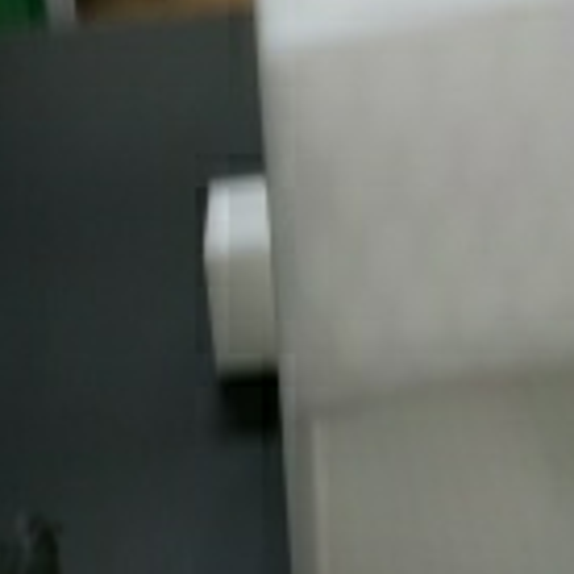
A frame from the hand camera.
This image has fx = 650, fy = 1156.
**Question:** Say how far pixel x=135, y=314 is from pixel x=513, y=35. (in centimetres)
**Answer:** 19.5 cm.

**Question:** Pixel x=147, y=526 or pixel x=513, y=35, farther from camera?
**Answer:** Pixel x=147, y=526.

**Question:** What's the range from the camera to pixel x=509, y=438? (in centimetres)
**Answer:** 19.6 cm.

